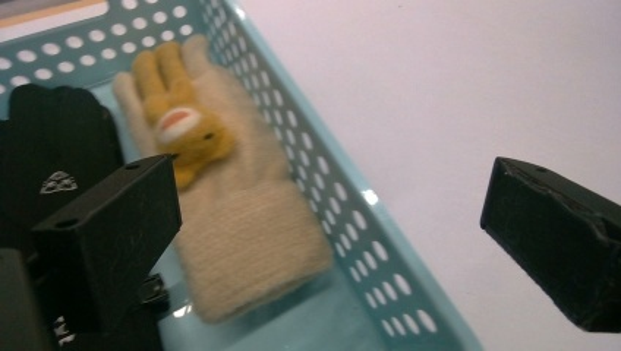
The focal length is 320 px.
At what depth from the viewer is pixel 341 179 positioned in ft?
0.437

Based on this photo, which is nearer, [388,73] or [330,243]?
[330,243]

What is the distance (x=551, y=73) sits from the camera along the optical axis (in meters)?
0.279

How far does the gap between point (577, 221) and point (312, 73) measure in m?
0.227

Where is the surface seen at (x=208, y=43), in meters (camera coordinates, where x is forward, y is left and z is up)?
(0.227, 0.072, 0.095)

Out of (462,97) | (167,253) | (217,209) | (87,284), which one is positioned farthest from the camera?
(462,97)

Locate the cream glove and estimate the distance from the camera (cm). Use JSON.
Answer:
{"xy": [242, 234], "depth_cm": 15.0}

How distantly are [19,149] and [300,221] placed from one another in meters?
0.165

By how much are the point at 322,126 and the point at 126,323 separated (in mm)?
134

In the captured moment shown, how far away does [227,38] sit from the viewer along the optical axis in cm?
20.2

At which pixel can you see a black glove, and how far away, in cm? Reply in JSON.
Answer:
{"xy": [62, 157], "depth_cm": 18.1}

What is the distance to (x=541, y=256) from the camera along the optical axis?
0.072 m

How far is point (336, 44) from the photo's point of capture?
282 millimetres

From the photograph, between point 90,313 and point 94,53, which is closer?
point 90,313

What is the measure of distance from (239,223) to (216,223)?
1.1cm

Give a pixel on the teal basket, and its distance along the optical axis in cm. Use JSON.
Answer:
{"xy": [352, 220], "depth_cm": 14.0}

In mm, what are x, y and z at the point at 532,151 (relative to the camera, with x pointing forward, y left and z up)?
(240, -171, 18)

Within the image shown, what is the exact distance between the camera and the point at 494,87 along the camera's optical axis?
0.882 feet

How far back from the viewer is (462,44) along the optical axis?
0.291 metres

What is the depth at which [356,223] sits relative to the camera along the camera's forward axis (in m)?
0.137
